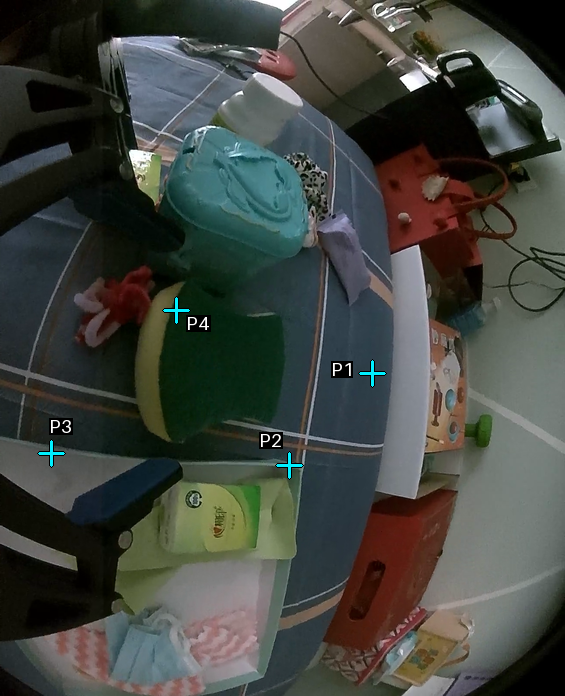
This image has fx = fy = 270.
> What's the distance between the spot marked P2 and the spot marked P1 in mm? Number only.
176
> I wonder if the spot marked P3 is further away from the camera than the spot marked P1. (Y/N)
N
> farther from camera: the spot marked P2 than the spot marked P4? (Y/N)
Y
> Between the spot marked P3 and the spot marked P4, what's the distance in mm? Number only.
115
